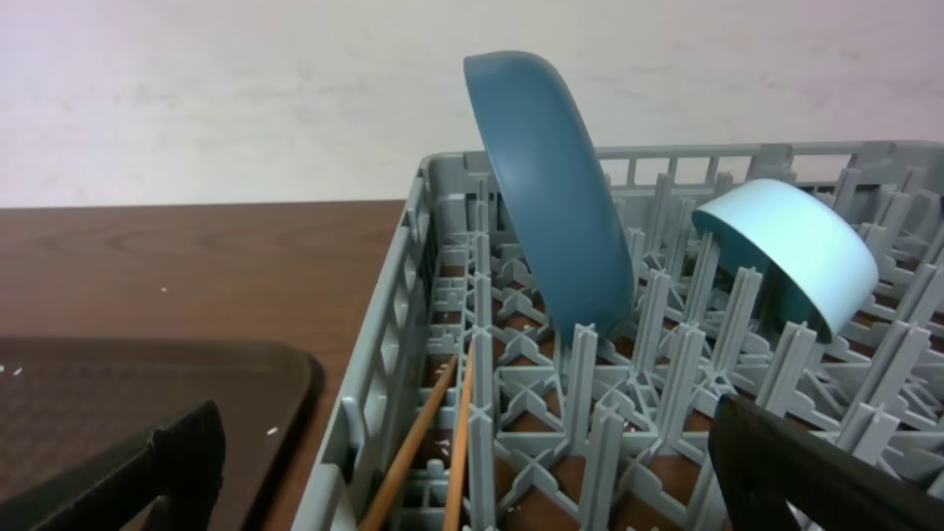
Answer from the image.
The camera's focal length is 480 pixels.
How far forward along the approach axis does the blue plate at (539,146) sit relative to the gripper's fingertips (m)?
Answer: 0.158 metres
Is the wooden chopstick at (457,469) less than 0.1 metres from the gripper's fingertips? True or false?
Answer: false
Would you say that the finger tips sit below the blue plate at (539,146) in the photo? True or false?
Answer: true
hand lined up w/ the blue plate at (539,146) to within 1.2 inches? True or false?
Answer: false
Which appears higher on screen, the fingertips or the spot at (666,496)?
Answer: the fingertips
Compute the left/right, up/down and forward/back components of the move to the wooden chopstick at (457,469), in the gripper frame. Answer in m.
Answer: left 0.006 metres, down 0.132 metres, forward 0.112 metres
